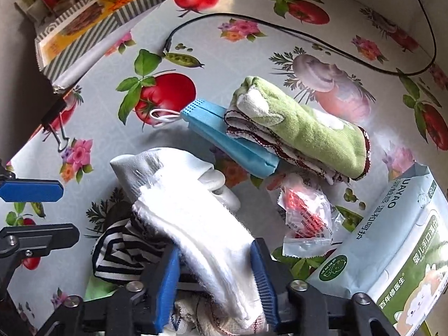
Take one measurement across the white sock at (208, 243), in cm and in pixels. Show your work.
True size: about 3.8 cm
Edge pixels: (187, 264), (235, 219)
Size in pixels = sqrt((235 - 187)^2 + (264 - 219)^2) = 66 px
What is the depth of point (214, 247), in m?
0.114
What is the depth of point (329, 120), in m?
0.138
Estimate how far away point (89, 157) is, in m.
0.208
